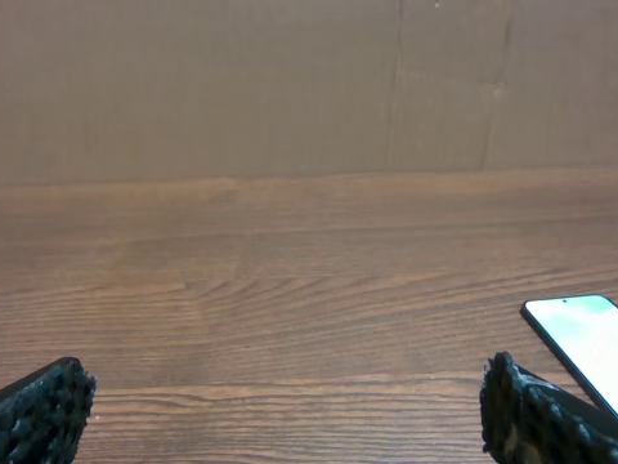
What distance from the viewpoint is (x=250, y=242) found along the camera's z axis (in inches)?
18.19

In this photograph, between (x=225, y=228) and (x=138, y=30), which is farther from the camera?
(x=138, y=30)

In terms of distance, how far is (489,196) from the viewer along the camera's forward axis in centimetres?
55.6

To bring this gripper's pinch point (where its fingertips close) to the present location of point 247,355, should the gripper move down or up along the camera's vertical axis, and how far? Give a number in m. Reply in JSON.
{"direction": "down", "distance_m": 0.061}

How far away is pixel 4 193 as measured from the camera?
1.907 feet

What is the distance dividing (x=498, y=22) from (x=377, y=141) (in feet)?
0.695

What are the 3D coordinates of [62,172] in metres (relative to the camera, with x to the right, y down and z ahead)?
(-0.367, -0.089, 0.604)

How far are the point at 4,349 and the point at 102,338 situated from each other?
3.02 inches

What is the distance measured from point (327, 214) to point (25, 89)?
1.454 feet

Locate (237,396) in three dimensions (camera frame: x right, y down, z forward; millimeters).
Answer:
(-50, 114, 289)

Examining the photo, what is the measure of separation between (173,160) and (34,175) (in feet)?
0.694

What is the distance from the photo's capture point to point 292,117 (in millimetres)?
589

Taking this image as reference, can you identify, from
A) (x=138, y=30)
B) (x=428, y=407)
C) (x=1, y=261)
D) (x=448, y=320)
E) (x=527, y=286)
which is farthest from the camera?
(x=138, y=30)

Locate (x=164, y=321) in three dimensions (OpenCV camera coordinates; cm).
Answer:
(-12.4, 7.7, 35.3)

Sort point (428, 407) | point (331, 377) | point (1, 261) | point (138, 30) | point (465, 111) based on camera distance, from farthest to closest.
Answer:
point (465, 111) → point (138, 30) → point (1, 261) → point (331, 377) → point (428, 407)

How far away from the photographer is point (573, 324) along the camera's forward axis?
0.340 m

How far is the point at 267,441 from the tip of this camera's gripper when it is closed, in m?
0.193

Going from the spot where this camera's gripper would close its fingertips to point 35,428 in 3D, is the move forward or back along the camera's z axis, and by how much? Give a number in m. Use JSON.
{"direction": "back", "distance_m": 0.019}

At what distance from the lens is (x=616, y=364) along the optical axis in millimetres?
306

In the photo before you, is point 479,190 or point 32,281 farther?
point 479,190

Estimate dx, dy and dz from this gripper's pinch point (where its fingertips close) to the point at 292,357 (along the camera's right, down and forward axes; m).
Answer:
(-0.008, 0.062, 0.224)

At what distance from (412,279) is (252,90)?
0.336 metres

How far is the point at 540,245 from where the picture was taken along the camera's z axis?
0.454 m

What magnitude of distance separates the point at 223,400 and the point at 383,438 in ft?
0.357

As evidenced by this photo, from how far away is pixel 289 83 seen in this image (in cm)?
56.6

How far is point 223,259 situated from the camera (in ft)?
1.426

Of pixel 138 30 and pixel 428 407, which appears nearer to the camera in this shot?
pixel 428 407
